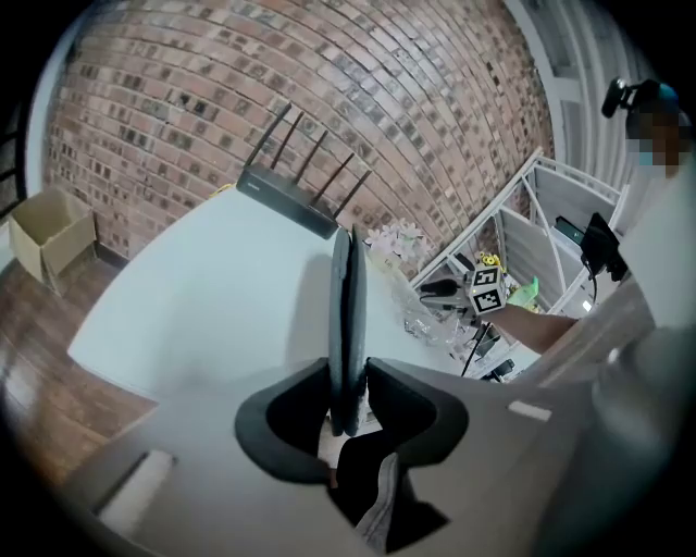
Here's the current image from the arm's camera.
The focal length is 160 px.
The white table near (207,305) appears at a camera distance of 0.11 metres.
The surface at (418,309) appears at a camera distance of 0.57 metres.
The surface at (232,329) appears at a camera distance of 0.12 metres.
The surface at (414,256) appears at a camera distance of 0.49 metres.
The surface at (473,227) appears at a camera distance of 0.75 metres.
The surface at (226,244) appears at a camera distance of 0.17 metres.
